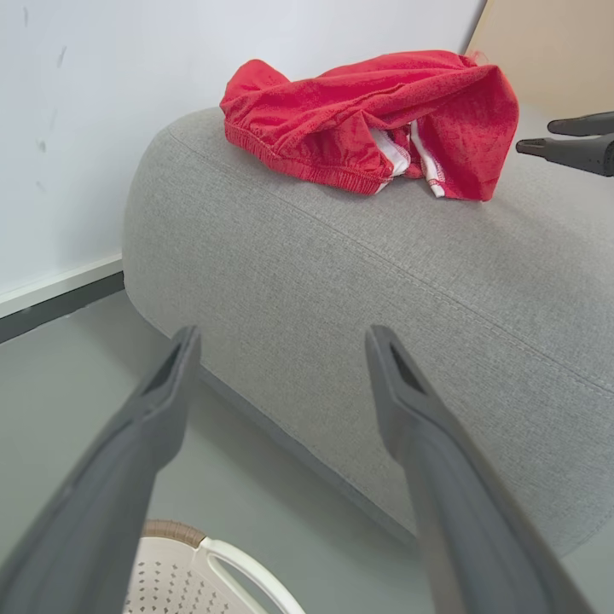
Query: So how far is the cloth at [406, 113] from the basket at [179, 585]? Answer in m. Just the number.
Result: 0.431
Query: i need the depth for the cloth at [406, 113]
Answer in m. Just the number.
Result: 0.347
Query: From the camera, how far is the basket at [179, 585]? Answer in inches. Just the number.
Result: 12.5
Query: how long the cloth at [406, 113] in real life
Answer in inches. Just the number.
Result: 9.8
